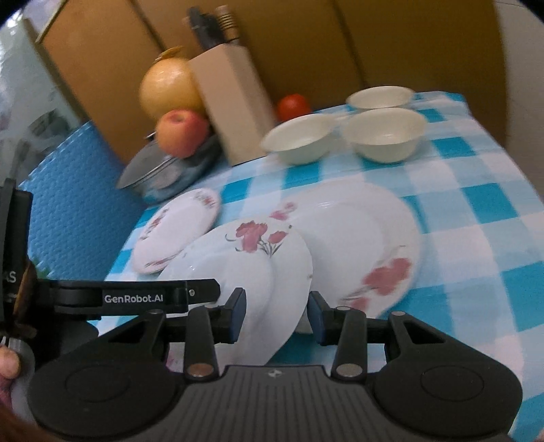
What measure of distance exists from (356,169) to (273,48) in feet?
1.073

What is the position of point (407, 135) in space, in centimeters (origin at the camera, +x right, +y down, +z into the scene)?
(18.0, -13.8, 28.5)

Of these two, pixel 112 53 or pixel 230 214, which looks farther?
pixel 112 53

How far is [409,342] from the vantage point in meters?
0.065

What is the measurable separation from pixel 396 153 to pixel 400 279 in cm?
16.2

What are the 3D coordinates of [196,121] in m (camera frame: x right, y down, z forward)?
(-0.118, -0.177, 0.345)

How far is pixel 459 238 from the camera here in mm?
183

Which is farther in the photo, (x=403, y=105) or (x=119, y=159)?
(x=119, y=159)

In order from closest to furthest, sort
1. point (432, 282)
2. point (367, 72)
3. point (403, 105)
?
point (432, 282)
point (403, 105)
point (367, 72)

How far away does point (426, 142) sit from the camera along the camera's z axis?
286mm

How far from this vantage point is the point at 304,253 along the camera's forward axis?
163mm

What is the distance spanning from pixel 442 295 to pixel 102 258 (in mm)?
883

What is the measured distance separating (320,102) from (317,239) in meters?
0.381

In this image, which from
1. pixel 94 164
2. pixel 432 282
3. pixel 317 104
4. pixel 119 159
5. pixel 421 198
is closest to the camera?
pixel 432 282

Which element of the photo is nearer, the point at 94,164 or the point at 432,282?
the point at 432,282

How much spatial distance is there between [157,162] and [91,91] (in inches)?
17.30

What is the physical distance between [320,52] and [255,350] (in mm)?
515

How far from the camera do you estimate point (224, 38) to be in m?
0.359

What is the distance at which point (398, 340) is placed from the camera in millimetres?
67

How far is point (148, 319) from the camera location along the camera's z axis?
0.262 ft

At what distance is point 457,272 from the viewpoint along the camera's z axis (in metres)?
0.165

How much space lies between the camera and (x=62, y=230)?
1.829 ft

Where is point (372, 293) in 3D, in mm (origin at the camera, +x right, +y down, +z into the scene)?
(74, 42, 176)
